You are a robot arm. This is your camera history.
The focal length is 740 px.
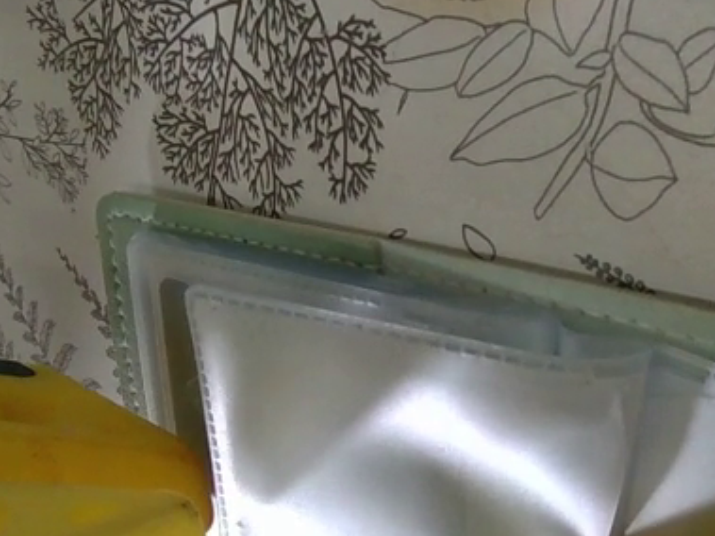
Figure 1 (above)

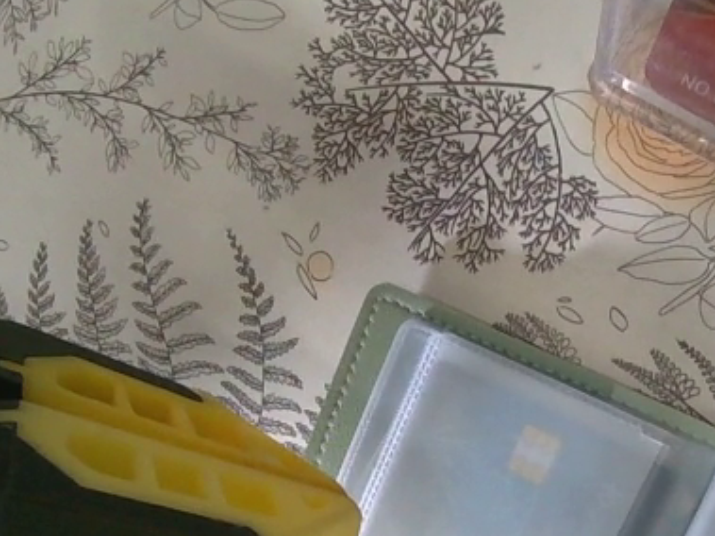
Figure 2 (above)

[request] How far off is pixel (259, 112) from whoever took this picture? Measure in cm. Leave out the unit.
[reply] 19.3
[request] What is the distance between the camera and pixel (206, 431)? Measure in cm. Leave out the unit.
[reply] 13.4
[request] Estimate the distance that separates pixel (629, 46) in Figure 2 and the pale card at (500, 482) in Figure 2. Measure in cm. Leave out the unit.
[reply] 9.6
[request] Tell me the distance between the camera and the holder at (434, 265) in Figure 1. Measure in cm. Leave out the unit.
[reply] 9.3
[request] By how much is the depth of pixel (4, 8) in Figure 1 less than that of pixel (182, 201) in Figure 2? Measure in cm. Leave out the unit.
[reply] 5.7
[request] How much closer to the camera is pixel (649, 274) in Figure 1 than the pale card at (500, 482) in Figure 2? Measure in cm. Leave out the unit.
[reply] 7.5
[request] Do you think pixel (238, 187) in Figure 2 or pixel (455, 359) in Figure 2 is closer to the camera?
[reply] pixel (455, 359) in Figure 2
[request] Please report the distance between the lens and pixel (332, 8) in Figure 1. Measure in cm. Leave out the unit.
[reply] 9.5
